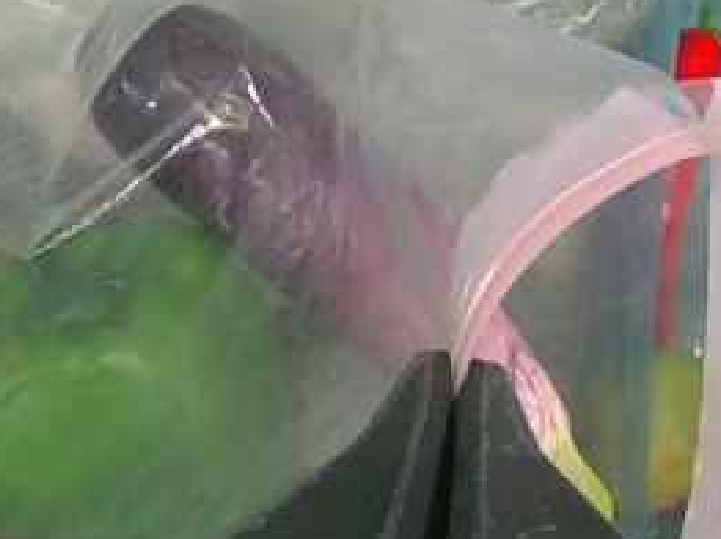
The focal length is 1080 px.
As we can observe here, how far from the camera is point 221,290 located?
0.920ft

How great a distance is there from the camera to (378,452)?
10.7cm

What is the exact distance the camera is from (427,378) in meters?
0.13

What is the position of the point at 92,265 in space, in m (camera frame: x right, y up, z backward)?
(-0.067, 0.001, -0.287)

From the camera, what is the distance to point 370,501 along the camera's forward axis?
94 mm

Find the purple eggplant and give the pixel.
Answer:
[238,138]

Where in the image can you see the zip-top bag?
(320,111)

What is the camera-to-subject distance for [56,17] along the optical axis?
0.35 metres

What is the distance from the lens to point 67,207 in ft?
1.04

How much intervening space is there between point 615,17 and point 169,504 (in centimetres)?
28.4

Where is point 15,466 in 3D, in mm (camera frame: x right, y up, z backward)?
(-78, -45, -259)

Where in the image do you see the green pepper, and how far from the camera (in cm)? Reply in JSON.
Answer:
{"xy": [100, 372], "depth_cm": 26.2}

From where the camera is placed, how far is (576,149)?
0.557 ft

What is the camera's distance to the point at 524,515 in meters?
0.09
